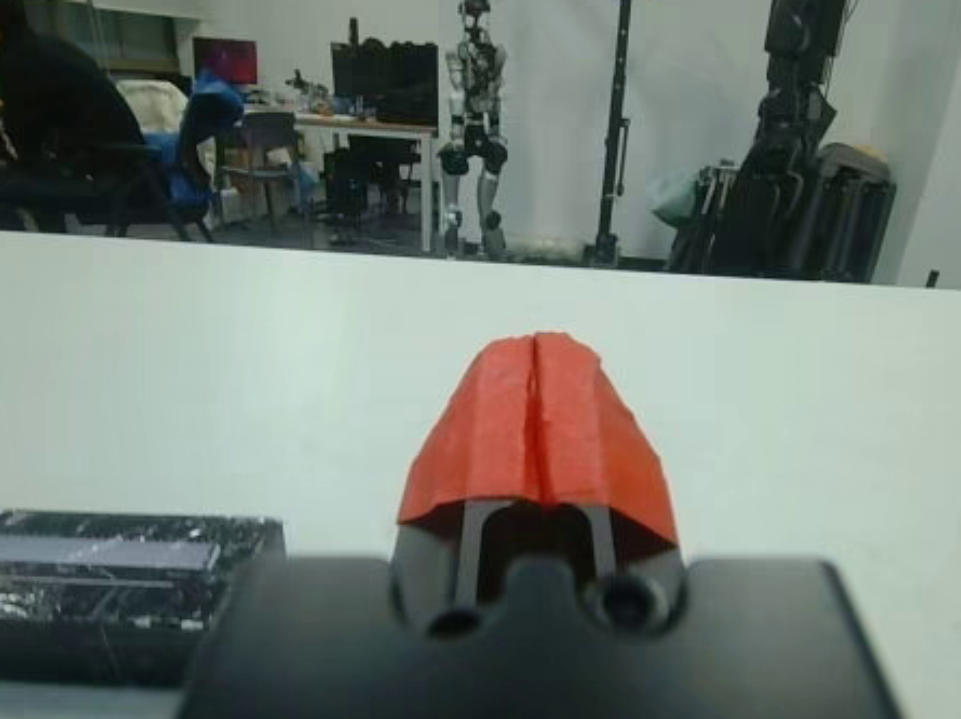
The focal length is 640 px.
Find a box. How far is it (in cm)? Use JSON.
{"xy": [31, 625], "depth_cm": 18.1}
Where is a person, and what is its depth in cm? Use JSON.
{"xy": [31, 98], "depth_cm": 214.5}
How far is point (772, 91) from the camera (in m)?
1.733
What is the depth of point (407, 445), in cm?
33.7
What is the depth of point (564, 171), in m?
3.121
